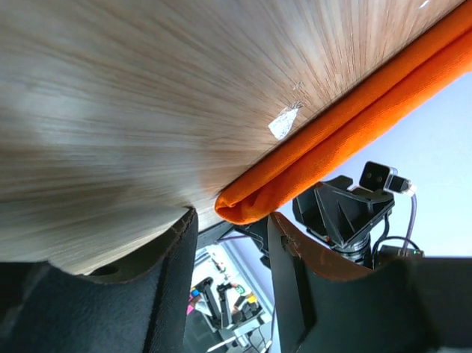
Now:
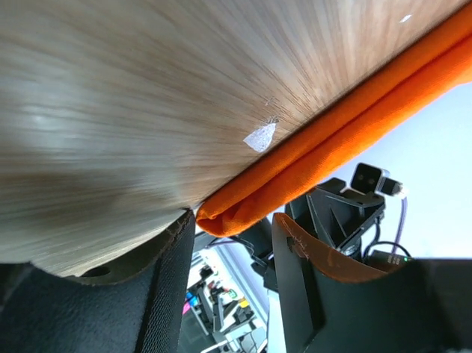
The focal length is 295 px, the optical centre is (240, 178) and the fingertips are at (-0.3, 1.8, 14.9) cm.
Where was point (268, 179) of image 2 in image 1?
[287, 166]
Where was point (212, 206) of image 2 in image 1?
[232, 194]
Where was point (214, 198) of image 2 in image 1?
[233, 186]
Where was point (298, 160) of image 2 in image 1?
[315, 147]
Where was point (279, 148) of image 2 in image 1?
[296, 136]
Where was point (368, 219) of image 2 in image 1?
[377, 215]
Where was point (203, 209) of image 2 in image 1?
[222, 197]
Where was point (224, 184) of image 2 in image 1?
[243, 172]
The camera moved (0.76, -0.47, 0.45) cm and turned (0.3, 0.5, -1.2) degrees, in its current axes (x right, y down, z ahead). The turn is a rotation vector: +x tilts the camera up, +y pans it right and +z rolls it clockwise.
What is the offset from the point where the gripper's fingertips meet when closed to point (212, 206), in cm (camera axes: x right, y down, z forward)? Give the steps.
Same point in image 1: (232, 194)
Lens distortion: small
Corrected for the turn = (232, 194) rotated by (-0.3, -0.5, 1.2) degrees = (229, 195)
Disparity in x = 229 - 212 = 17 px
Pixels from centre = 229 - 240 = -11 px
Depth = (focal length * move right - pixels from centre * move ahead) / disparity = (295 * 0.76 - (-11) * 0.45) / 17 = (224.2 - (-4.95)) / 17 = 229.15 / 17 = 13.5 cm
Right of the camera = (x - centre x) * depth / focal length = (212 - 240) * 13.5 / 295 = -1.3 cm
Down from the camera = (y - centre y) * depth / focal length = (206 - 178) * 13.5 / 295 = 1.3 cm
From the fingertips = (right, down, depth) - fingertips = (-1.3, 1.3, 13.5) - (-0.3, 1.8, 14.9) = (-1.0, -0.5, -1.4) cm
Is that point where the fingertips would close? maybe
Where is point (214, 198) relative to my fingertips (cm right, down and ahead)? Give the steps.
Same point in image 1: (233, 186)
Lens distortion: small
Corrected for the turn = (233, 186) rotated by (-0.3, -0.5, 1.2) degrees = (230, 187)
Disparity in x = 230 - 214 = 16 px
Pixels from centre = 230 - 240 = -10 px
Depth = (focal length * move right - pixels from centre * move ahead) / disparity = (295 * 0.76 - (-10) * 0.45) / 16 = (224.2 - (-4.5)) / 16 = 228.7 / 16 = 14.3 cm
Right of the camera = (x - centre x) * depth / focal length = (214 - 240) * 14.3 / 295 = -1.3 cm
Down from the camera = (y - centre y) * depth / focal length = (198 - 178) * 14.3 / 295 = 1.0 cm
From the fingertips = (right, down, depth) - fingertips = (-1.3, 1.0, 14.3) - (-0.3, 1.8, 14.9) = (-1.0, -0.8, -0.6) cm
Is that point where the fingertips would close? maybe
